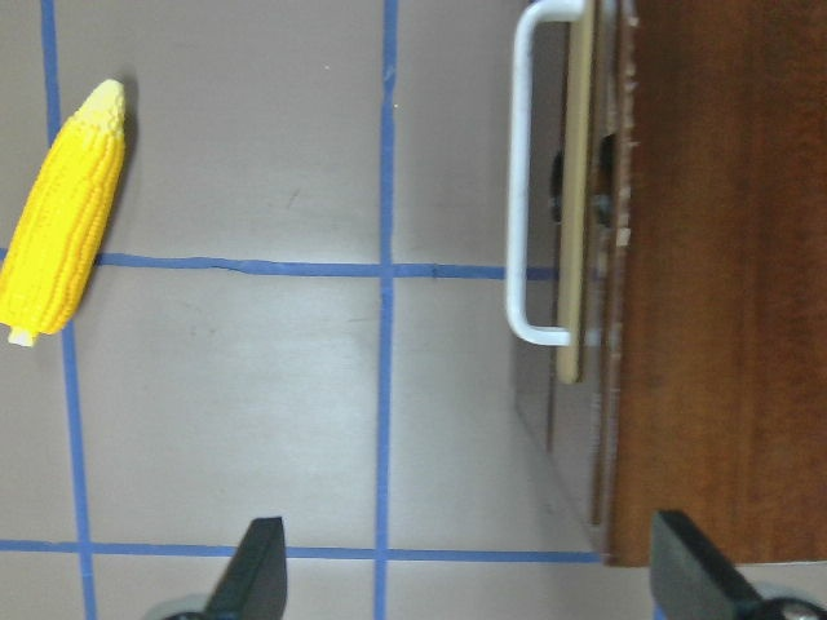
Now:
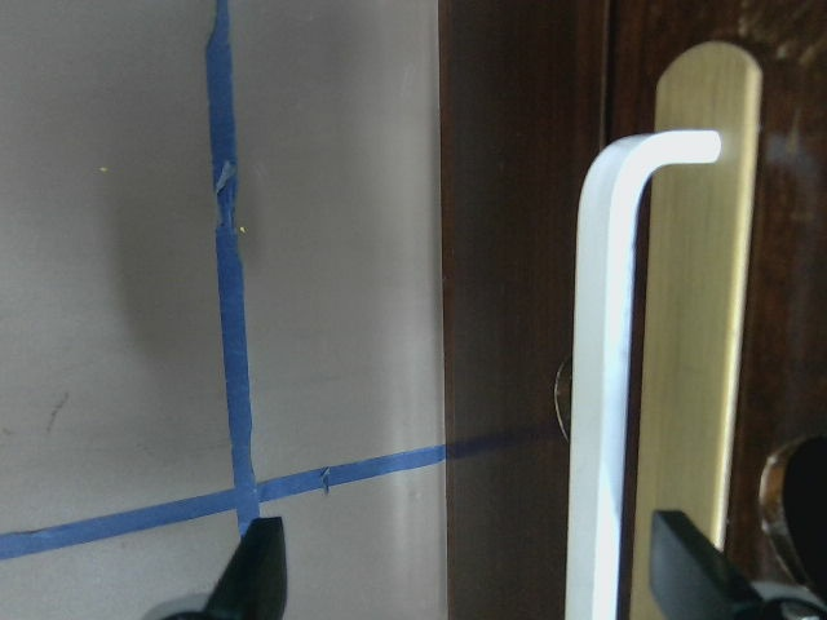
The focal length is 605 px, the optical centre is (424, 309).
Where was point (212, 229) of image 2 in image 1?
[380, 103]
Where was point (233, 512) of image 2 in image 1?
[378, 279]
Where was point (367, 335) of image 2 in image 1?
[468, 180]
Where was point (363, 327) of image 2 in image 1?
[466, 174]
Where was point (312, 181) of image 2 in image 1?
[439, 77]
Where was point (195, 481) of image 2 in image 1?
[359, 254]
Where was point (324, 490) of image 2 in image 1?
[434, 278]
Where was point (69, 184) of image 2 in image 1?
[311, 73]
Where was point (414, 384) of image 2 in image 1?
[498, 219]
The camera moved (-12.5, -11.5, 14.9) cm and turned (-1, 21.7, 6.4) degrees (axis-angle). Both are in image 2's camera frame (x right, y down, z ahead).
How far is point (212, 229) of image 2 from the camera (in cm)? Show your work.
Match in image 1: (380, 103)
Lens distortion: small
Without the rotation = (380, 103) rotated by (1, -21.7, -6.4) degrees = (102, 87)
Shift in y = 87 - 229 = -142 px
Pixels from centre = 87 - 309 = -222 px
Depth = (focal length * move down - pixels from centre * move ahead) / shift = (605 * (-11.5) - (-222) * 14.9) / (-142) = (-6957.5 - (-3307.8)) / (-142) = -3649.7 / (-142) = 25.7 cm
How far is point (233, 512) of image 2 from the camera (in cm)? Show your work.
Match in image 1: (378, 279)
Lens distortion: small
Without the rotation = (378, 279) rotated by (1, -21.7, -6.4) degrees = (124, 284)
Shift in y = 284 - 512 = -228 px
Pixels from centre = 284 - 309 = -25 px
Depth = (focal length * move down - pixels from centre * move ahead) / shift = (605 * (-11.5) - (-25) * 14.9) / (-228) = (-6957.5 - (-372.5)) / (-228) = -6585 / (-228) = 28.9 cm
